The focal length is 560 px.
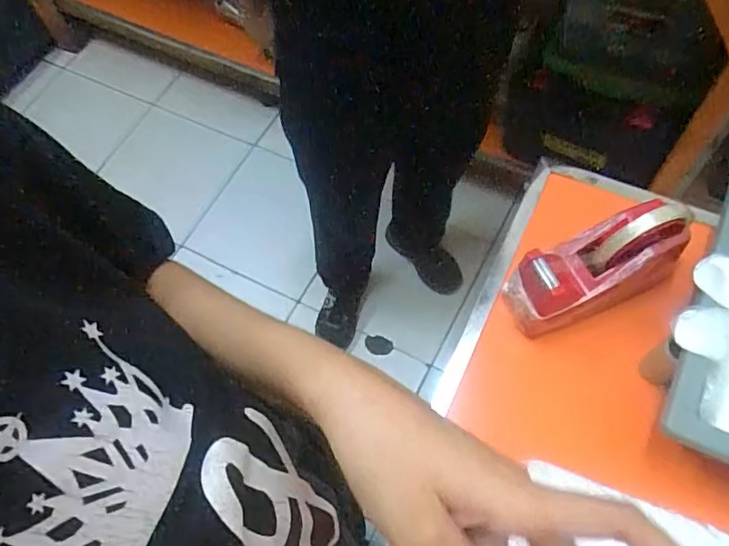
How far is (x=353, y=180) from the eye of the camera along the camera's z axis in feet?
3.926

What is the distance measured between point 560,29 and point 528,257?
1.922 ft

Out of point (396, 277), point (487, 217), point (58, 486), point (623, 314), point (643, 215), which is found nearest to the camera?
point (58, 486)

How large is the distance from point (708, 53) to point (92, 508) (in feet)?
3.525

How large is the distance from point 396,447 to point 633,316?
16.70 inches

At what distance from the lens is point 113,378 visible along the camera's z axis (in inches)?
8.14

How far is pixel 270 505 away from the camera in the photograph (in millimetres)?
231

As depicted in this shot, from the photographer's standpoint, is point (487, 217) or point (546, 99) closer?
point (546, 99)

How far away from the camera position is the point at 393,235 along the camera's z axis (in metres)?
1.497

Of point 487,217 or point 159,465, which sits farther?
point 487,217

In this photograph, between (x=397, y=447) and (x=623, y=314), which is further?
(x=623, y=314)

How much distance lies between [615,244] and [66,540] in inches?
18.18

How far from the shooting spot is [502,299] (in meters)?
0.560

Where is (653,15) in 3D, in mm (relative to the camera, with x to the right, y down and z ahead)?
(444, -393, 866)

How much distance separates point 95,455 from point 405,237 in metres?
1.341

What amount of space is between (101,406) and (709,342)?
1.467 feet

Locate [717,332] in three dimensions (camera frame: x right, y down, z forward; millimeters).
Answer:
(286, 48, 444)

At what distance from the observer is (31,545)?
169 mm

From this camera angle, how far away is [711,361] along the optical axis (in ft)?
1.429

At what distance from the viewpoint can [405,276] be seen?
150.3cm

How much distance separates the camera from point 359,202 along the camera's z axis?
4.092ft

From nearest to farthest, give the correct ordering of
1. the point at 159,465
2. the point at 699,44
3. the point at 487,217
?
the point at 159,465
the point at 699,44
the point at 487,217

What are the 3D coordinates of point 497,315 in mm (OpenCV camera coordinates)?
(136, 44, 566)
